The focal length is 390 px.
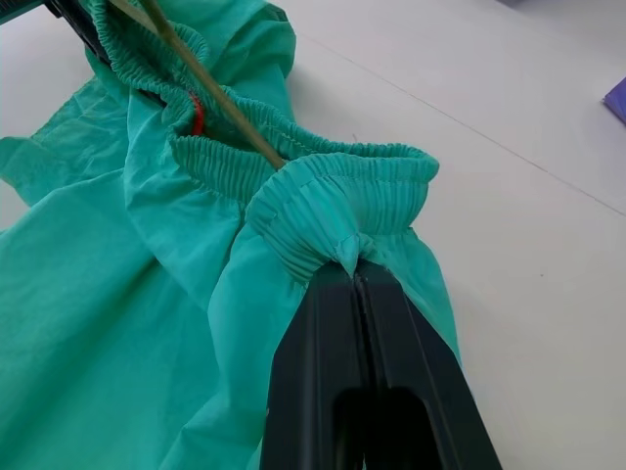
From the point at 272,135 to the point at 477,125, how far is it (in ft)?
0.772

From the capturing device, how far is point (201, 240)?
0.477 ft

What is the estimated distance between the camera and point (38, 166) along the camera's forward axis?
0.692ft

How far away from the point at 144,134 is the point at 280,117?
68 millimetres

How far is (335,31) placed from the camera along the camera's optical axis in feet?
1.149

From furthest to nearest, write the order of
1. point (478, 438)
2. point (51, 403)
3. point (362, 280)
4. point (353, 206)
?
point (51, 403) > point (353, 206) > point (362, 280) > point (478, 438)

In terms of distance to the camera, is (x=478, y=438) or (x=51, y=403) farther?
(x=51, y=403)

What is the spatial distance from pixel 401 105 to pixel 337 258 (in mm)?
257

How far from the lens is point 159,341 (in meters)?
0.169

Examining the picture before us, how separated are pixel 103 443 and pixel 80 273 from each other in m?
0.071

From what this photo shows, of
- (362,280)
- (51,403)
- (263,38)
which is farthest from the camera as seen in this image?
(263,38)

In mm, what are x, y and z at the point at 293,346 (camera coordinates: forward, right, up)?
(66, -2, -19)

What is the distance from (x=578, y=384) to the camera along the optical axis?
0.707 ft

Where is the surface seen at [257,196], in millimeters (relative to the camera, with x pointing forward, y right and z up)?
(107, -14, 10)

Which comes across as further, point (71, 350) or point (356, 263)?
point (71, 350)

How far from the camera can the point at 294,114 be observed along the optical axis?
0.288 m

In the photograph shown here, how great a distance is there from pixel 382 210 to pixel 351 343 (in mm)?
59

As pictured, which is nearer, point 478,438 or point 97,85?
point 478,438

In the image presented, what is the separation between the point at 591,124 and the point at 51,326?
0.424 m

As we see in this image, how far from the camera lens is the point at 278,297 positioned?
115mm

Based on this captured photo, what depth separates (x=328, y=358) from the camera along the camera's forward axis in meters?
0.061

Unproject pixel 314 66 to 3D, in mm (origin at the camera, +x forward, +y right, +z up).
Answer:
(320, 5, 139)

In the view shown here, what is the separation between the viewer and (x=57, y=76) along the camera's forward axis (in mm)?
268
